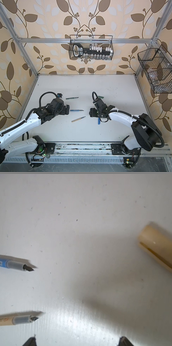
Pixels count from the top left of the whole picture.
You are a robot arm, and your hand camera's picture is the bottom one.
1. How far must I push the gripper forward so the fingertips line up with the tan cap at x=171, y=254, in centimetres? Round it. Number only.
3
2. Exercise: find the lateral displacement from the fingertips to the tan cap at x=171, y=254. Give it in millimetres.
right: 79
